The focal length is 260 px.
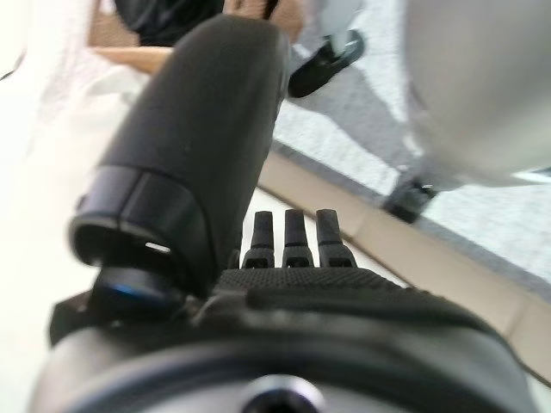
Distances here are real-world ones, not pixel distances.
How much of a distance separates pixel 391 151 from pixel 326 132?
15.1 cm

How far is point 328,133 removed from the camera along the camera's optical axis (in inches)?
24.94

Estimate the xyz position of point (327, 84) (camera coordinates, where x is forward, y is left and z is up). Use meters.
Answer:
(0.630, -0.177, 0.292)

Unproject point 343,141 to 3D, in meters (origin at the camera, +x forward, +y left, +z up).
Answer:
(0.621, -0.214, 0.152)

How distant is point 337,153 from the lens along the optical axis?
62.8 centimetres

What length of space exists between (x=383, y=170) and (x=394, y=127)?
0.096 meters

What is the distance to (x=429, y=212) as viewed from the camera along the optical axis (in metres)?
0.562

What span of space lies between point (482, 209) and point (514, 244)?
0.088m

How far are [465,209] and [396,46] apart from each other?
37.9 centimetres

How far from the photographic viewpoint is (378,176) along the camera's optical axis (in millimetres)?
595

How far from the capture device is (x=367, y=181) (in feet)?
1.983

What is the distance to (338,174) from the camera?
2.060ft

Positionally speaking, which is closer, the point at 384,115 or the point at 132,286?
the point at 132,286

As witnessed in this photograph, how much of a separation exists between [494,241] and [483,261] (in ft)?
0.153

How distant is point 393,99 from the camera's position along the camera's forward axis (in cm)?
57.7

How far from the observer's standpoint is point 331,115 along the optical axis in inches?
24.77

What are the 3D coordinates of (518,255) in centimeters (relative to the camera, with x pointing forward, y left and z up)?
(50.4, -51.9, -10.0)

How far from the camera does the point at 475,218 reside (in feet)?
1.738
